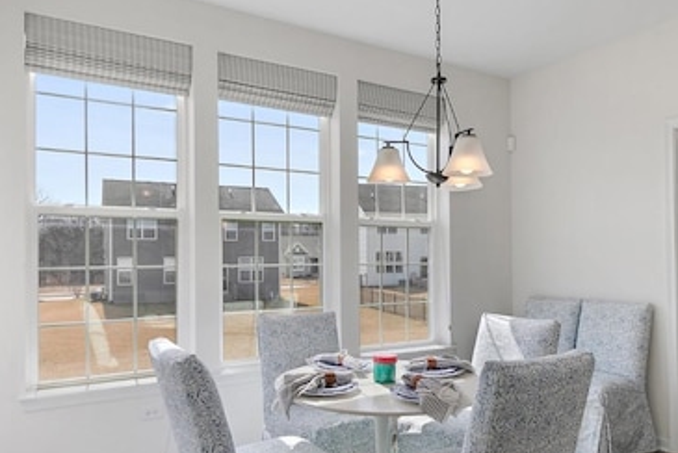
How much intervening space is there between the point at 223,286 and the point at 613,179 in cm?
289

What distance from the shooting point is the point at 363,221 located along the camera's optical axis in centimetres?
411

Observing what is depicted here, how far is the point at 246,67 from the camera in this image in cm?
361

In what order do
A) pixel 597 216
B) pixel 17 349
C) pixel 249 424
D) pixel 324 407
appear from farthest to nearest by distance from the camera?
pixel 597 216
pixel 249 424
pixel 17 349
pixel 324 407

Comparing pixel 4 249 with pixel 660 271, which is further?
pixel 660 271

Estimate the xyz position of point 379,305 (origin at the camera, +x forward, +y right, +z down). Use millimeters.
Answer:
(4167, 306, 599)

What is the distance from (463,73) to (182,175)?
8.17 ft

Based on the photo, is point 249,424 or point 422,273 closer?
point 249,424

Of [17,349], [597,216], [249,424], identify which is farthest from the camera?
[597,216]

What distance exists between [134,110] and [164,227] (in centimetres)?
71

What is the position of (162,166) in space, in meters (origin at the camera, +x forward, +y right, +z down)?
(3.40, -1.07, -0.36)

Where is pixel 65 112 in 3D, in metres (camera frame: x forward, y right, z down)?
(3.15, -1.53, -0.63)

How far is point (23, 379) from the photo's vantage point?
284 cm

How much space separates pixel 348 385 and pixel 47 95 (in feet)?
7.55

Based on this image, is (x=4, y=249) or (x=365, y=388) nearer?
(x=365, y=388)

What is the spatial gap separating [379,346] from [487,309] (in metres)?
1.07

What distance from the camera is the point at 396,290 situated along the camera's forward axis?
4.26 m

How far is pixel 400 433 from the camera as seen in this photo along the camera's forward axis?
9.50 feet

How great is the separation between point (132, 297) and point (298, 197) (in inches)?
50.0

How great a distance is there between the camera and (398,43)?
414 centimetres

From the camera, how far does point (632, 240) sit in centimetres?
396

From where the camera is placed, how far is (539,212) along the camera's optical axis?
4639mm

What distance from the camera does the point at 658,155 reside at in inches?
151
